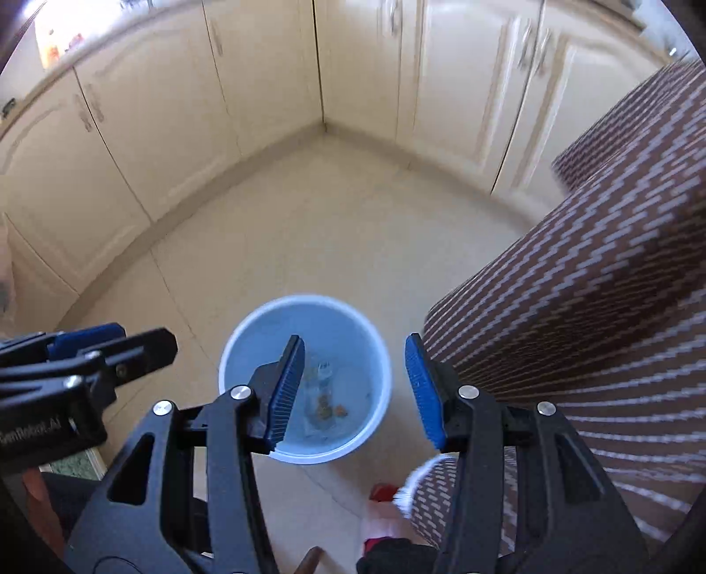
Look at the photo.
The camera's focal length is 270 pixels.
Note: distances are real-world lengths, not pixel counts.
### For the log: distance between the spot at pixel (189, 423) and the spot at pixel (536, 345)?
approximately 8.2 inches

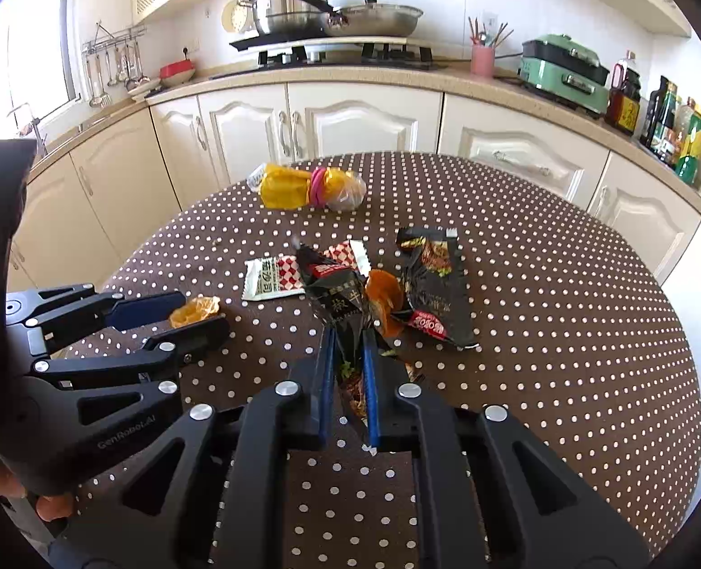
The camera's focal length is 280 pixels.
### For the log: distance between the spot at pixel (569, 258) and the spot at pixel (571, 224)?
approximately 2.6 inches

